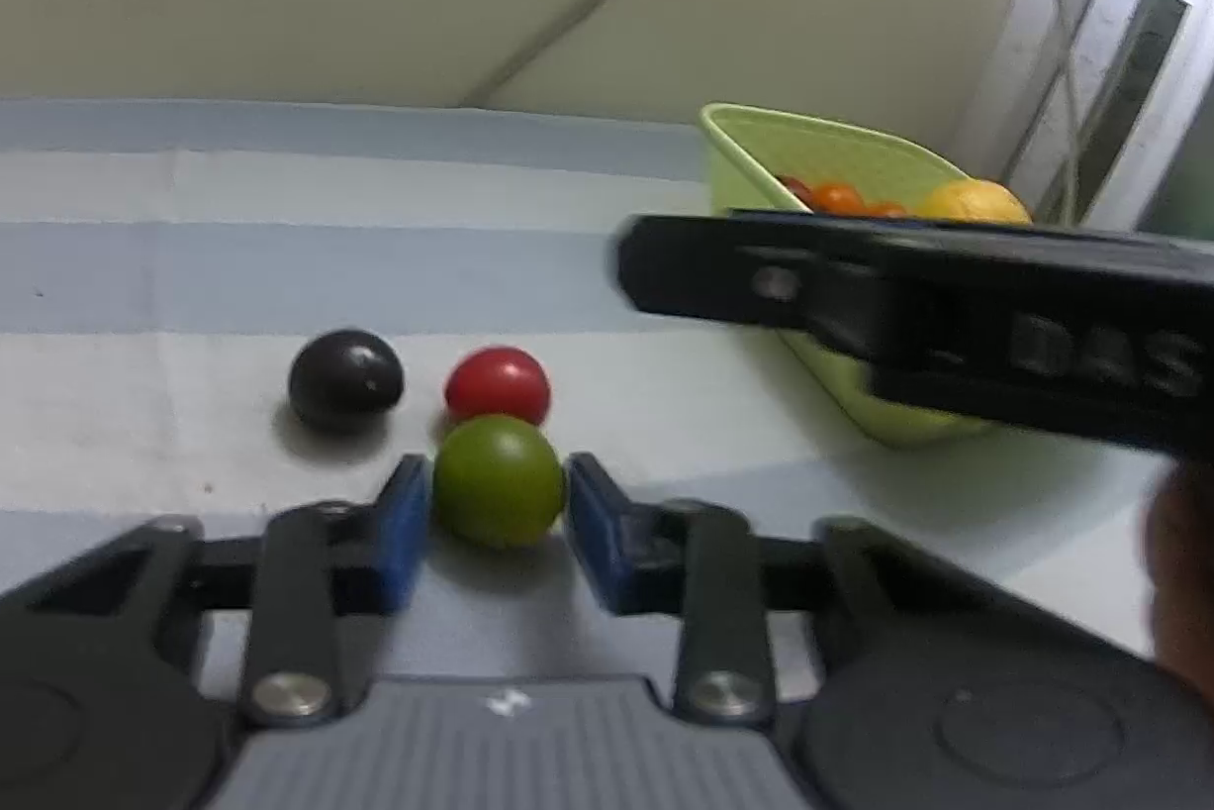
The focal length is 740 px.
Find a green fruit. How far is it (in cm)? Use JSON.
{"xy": [498, 472], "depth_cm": 14.7}
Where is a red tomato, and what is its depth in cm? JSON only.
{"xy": [498, 379], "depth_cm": 18.3}
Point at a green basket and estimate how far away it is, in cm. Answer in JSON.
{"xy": [910, 177], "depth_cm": 34.7}
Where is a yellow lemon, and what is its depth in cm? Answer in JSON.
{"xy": [960, 200], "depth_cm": 26.8}
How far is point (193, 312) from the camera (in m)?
0.204
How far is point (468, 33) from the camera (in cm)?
37.1
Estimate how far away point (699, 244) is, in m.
0.127
